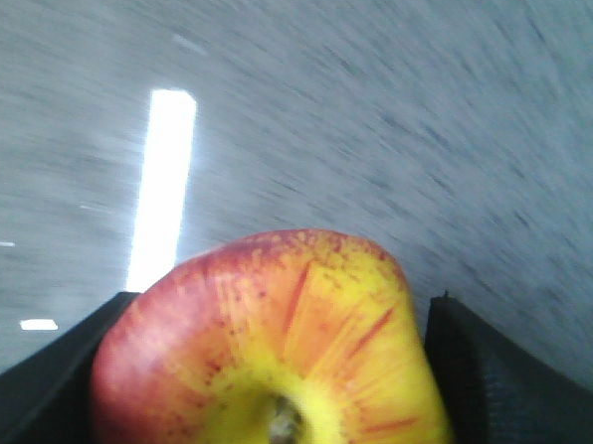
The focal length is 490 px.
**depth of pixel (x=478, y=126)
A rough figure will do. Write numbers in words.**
seven inches

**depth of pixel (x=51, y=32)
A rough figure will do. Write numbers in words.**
nine inches

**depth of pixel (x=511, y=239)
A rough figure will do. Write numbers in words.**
seven inches

